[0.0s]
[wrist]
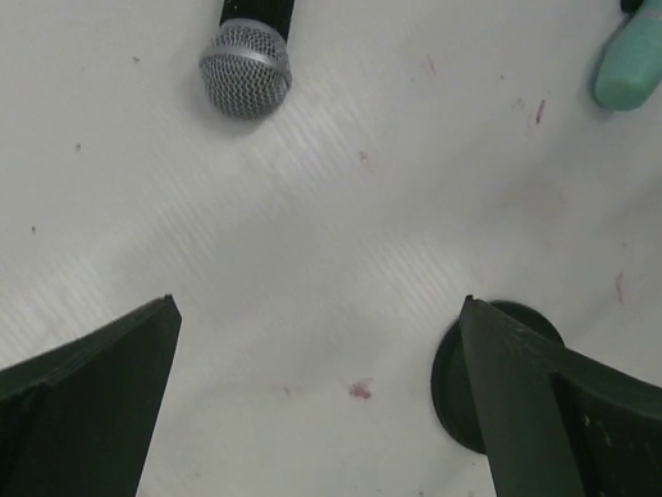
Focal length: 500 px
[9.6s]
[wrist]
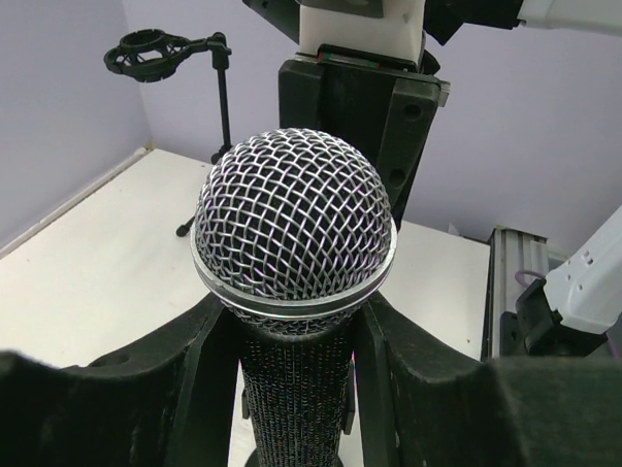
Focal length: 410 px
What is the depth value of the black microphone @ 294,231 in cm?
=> 8.5 cm
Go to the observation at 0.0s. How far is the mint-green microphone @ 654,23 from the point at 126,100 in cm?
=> 37.2 cm
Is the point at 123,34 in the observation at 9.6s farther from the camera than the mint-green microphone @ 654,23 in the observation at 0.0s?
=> Yes
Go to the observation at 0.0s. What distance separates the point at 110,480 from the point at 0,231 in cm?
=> 21.3 cm
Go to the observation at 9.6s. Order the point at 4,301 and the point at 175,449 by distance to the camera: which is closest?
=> The point at 175,449
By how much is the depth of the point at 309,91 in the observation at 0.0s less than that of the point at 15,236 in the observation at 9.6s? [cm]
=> 33.1 cm
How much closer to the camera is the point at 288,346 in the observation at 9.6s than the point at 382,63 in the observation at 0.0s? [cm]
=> 22.6 cm
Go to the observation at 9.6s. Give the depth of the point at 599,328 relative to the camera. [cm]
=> 39.5 cm
